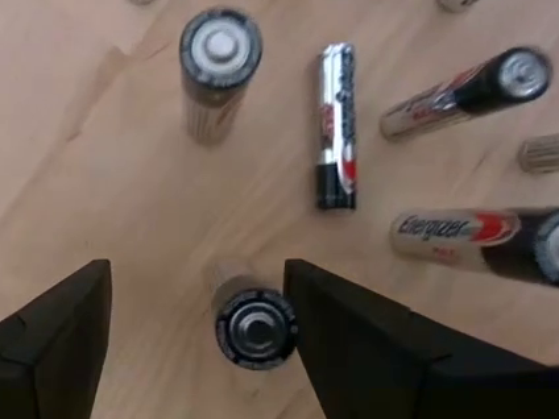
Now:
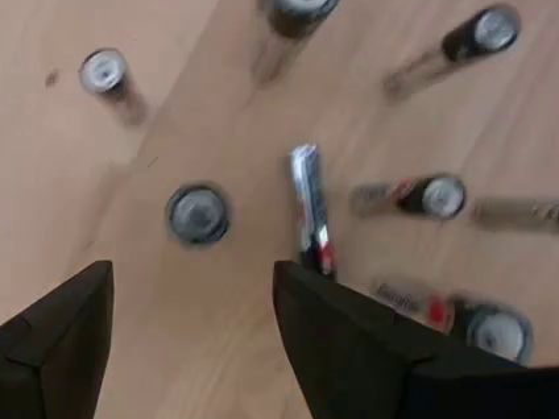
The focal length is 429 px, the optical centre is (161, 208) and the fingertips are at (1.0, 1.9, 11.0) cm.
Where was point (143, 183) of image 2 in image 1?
[145, 74]
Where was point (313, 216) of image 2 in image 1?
[341, 123]
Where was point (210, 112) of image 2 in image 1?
out of view
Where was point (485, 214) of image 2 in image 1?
[534, 151]
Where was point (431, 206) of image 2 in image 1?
[507, 85]
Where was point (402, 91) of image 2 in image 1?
out of view
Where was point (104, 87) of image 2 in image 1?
out of view
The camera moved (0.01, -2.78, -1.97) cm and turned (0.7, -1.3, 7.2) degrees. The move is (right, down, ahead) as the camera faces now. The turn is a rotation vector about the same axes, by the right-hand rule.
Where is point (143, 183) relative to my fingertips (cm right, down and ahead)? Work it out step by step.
In image 1: (145, 74)
Lens distortion: small
With the camera's turn undone = (145, 74) rotated by (-0.7, 1.3, -7.2) degrees = (138, 82)
Shift in y = 82 - 183 = -101 px
Pixels from centre = 82 - 208 = -126 px
Depth = (focal length * move down - pixels from centre * move ahead) / shift = (429 * (-2.78) - (-126) * (-1.97)) / (-101) = (-1192.62 - 248.22) / (-101) = -1440.84 / (-101) = 14.3 cm
Right of the camera = (x - centre x) * depth / focal length = (143 - 161) * 14.3 / 429 = -0.6 cm
Down from the camera = (y - centre y) * depth / focal length = (183 - 208) * 14.3 / 429 = -0.8 cm
From the fingertips = (right, down, depth) - fingertips = (-0.6, -0.8, 14.3) - (1.0, 1.9, 11.0) = (-1.6, -2.7, 3.3) cm
Between the fingers? no
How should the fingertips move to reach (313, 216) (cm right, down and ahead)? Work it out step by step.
In image 1: (341, 123)
Lens distortion: small
With the camera's turn undone = (341, 123) rotated by (-0.7, 1.3, -7.2) degrees = (340, 105)
Shift in y = 105 - 216 = -111 px
Pixels from centre = 105 - 208 = -103 px
Depth = (focal length * move down - pixels from centre * move ahead) / shift = (429 * (-2.78) - (-103) * (-1.97)) / (-111) = (-1192.62 - 202.91) / (-111) = -1395.53 / (-111) = 12.6 cm
Right of the camera = (x - centre x) * depth / focal length = (313 - 161) * 12.6 / 429 = 4.5 cm
Down from the camera = (y - centre y) * depth / focal length = (216 - 208) * 12.6 / 429 = 0.2 cm
From the fingertips = (right, down, depth) - fingertips = (4.5, 0.2, 12.6) - (1.0, 1.9, 11.0) = (3.5, -1.7, 1.6) cm
Between the fingers? no
